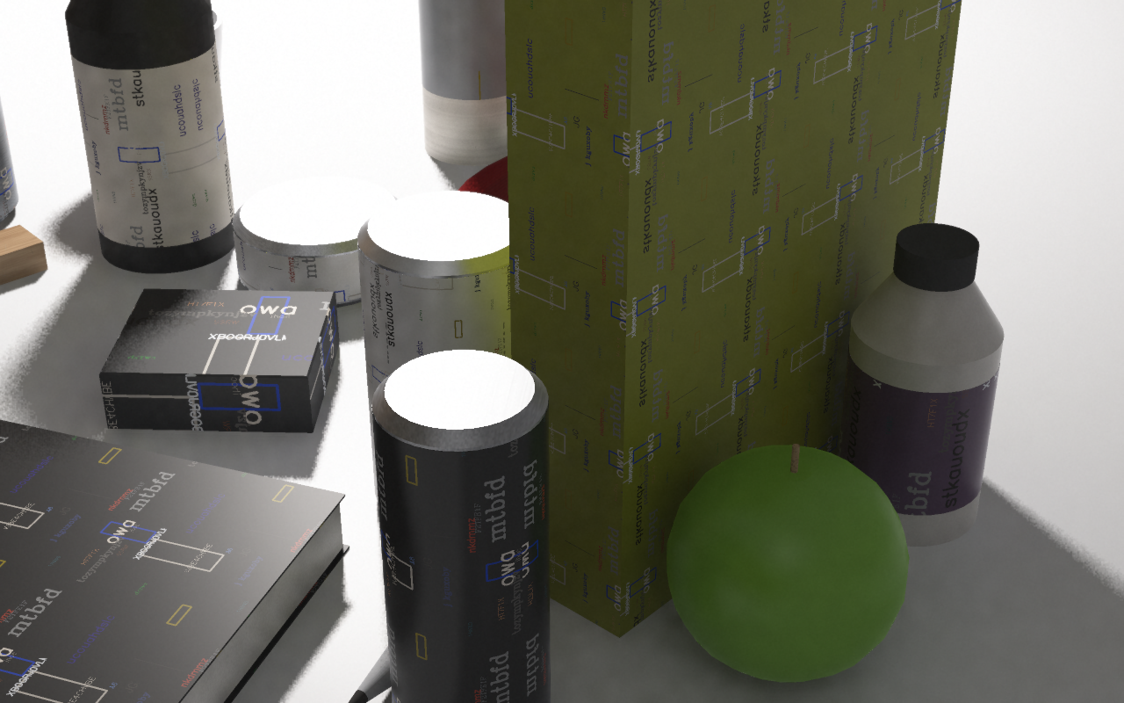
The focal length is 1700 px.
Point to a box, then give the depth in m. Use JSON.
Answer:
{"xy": [222, 361], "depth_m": 0.726}

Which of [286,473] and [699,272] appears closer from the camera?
[699,272]

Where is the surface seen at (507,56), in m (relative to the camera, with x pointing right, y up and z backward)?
(-0.017, 0.093, -0.537)

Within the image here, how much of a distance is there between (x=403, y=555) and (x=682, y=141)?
6.13 inches

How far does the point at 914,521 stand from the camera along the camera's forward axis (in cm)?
65.5

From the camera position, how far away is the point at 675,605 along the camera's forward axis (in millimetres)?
589

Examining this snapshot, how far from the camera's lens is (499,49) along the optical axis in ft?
3.07

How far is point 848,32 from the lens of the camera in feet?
1.93

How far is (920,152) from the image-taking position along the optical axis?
25.92 inches

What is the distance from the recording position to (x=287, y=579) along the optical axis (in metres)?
0.62

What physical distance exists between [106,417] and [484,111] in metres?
0.32

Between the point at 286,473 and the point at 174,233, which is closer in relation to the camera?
the point at 286,473

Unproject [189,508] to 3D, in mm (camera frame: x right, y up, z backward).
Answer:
(-140, -59, -640)

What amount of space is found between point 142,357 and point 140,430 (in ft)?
0.10

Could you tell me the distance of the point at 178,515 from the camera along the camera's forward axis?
636mm

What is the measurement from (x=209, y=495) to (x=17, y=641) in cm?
9.9

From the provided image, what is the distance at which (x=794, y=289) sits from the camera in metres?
0.62

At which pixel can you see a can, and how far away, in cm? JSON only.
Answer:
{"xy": [464, 528], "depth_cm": 50.2}

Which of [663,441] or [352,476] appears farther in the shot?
[352,476]
